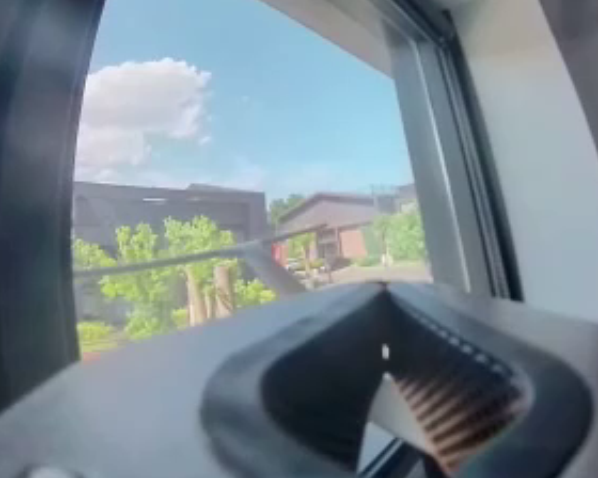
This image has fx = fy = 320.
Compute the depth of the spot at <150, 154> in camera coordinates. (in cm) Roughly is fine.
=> 33 cm.
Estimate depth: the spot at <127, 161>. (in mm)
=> 318 mm.
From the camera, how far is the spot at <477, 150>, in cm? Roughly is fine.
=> 69 cm.
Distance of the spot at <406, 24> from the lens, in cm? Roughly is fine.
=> 60 cm.
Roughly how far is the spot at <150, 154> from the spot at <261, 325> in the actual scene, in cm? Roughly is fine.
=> 31 cm.
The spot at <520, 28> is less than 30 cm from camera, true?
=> No.
